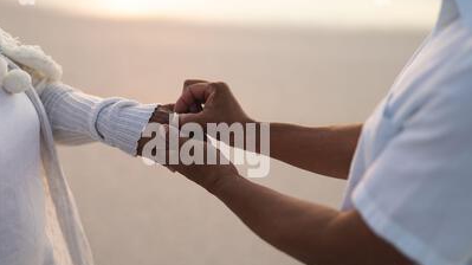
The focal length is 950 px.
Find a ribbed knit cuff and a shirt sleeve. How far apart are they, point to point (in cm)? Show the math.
Ribbed knit cuff: pixel (122, 123), depth ≈ 202.7 cm
Shirt sleeve: pixel (95, 117), depth ≈ 202.6 cm
Difference across the image ≈ 6.0 cm
Depth difference = 202.7 - 202.6 = 0.1 cm
Distance = √(difference across the image² + depth difference²) = √(6.0² + 0.1²) = 6.0 cm
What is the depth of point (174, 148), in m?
1.974
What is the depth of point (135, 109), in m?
2.046
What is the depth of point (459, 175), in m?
1.559
